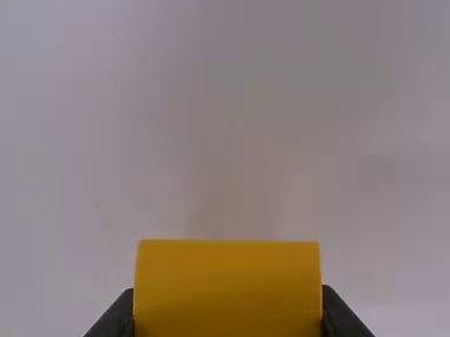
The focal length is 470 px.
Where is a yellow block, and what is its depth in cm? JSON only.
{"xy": [223, 310], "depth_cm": 8.0}
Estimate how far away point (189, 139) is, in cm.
12.8
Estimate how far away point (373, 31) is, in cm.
11.5
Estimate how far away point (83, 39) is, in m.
0.116
